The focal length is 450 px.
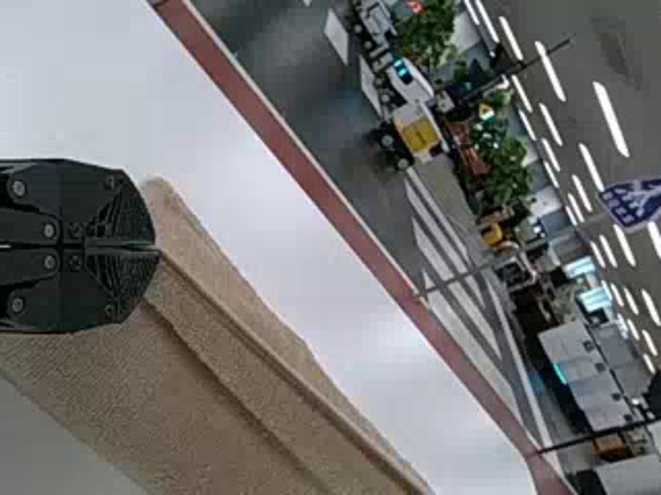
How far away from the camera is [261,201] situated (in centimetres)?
49.2

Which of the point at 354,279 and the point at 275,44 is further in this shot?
the point at 275,44

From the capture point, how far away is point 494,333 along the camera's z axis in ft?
20.786

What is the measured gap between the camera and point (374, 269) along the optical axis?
3.373 metres

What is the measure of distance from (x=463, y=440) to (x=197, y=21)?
2.770 m

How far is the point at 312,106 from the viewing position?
3.951 meters

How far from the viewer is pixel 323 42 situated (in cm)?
573.8

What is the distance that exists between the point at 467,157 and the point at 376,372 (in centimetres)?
1050.9

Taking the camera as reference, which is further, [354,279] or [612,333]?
[612,333]

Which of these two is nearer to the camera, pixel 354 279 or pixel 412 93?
pixel 354 279

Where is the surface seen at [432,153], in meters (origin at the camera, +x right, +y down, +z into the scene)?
(1.275, -1.183, 5.703)

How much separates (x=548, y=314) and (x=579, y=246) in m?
1.763

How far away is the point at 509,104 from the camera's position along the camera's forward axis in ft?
35.010

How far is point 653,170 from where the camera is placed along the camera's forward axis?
6001mm

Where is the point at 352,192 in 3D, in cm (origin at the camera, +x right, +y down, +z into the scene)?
(17.5, -45.7, 375.7)

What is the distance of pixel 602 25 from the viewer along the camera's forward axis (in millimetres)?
4973

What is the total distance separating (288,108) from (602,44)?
408.7 cm
